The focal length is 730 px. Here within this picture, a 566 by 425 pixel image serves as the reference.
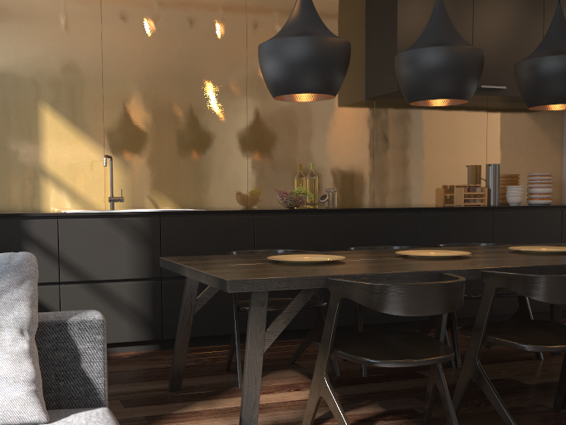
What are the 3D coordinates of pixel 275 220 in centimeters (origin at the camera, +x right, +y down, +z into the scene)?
(-5, 5, 488)

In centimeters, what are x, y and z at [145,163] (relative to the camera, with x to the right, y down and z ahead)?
(-99, -35, 525)

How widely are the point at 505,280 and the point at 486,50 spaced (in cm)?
329

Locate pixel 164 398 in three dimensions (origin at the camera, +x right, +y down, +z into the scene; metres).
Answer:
(-0.57, 0.90, 3.50)

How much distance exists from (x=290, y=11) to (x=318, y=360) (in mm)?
3552

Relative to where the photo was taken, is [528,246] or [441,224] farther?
[441,224]

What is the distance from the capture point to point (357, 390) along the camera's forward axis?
12.0 ft

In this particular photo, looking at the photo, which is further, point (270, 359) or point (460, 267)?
point (270, 359)

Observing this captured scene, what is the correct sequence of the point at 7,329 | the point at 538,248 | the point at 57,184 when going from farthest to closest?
the point at 57,184
the point at 538,248
the point at 7,329

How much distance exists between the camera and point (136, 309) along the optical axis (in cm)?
453

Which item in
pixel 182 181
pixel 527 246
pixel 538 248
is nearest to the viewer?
pixel 538 248

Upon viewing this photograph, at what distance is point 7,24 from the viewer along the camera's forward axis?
16.0 feet

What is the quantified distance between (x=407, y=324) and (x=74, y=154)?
2.65 meters

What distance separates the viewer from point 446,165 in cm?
621

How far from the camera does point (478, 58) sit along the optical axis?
344cm

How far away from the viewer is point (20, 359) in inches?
68.0

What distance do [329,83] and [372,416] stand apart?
147cm

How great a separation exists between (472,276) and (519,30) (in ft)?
11.5

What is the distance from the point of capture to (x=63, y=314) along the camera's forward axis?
198cm

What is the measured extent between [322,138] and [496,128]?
1626 millimetres

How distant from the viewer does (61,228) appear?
435 cm

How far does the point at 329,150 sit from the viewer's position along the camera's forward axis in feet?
19.0
